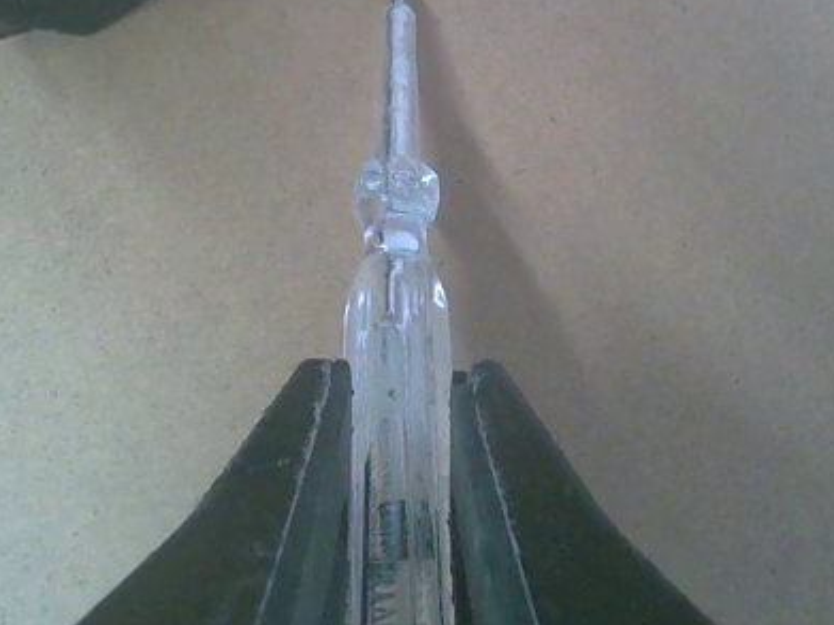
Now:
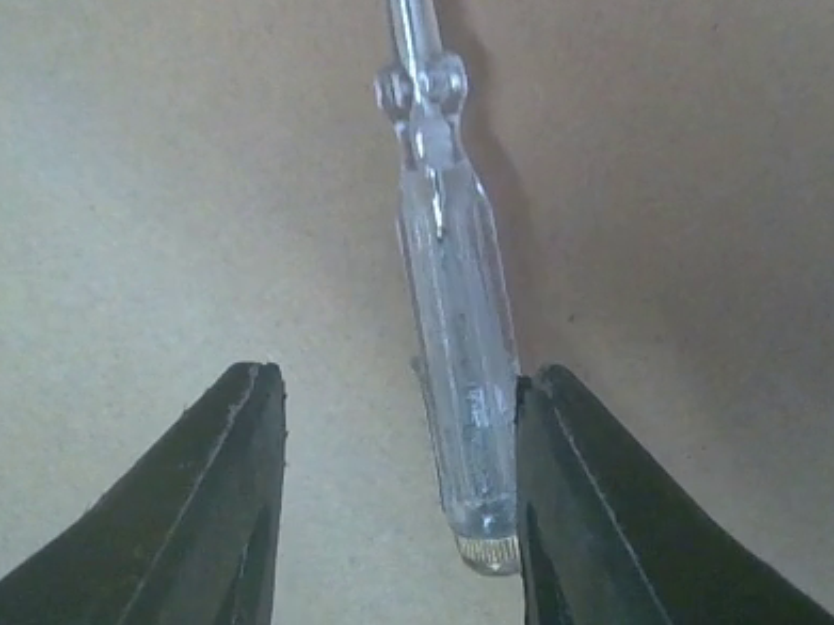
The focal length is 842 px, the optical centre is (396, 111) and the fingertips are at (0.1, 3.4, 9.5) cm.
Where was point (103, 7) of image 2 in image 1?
[153, 160]
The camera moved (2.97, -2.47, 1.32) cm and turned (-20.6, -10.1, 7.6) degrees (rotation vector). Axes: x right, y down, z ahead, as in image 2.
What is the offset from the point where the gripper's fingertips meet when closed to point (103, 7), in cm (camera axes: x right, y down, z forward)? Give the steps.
Same point in image 1: (153, 160)
Lens distortion: small
Without the rotation = (153, 160) rotated by (20.6, 10.1, -7.6) degrees = (291, -124)
Disparity in x = 291 - 103 = 188 px
Pixels from centre = 291 - 396 = -105 px
Depth = (focal length * move right - pixels from centre * move ahead) / disparity = (842 * 2.97 - (-105) * 1.32) / 188 = (2500.74 - (-138.6)) / 188 = 2639.34 / 188 = 14.0 cm
Right of the camera = (x - centre x) * depth / focal length = (103 - 396) * 14.0 / 842 = -4.9 cm
Down from the camera = (y - centre y) * depth / focal length = (7 - 111) * 14.0 / 842 = -1.7 cm
From the fingertips = (right, down, depth) - fingertips = (-4.9, -1.7, 14.0) - (0.1, 3.4, 9.5) = (-5.0, -5.1, 4.5) cm
Is that point where the fingertips would close? no
